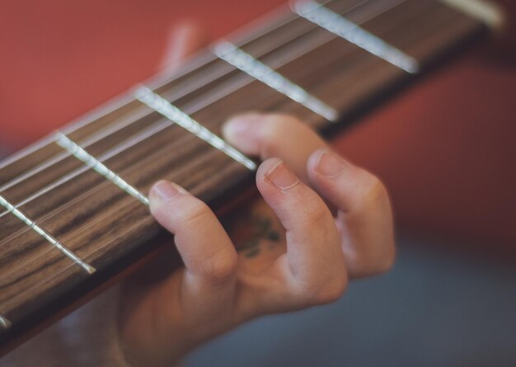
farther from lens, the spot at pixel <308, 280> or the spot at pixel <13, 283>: the spot at pixel <308, 280>
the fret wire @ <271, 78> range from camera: 0.309 meters
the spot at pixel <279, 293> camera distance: 0.283 meters
